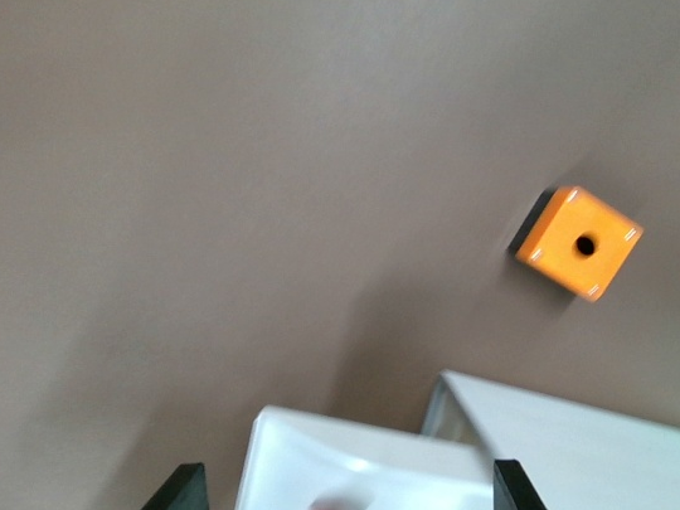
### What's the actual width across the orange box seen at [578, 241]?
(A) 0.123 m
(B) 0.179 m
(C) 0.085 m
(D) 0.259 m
(C)

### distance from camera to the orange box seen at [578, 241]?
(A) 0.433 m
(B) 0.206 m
(A)

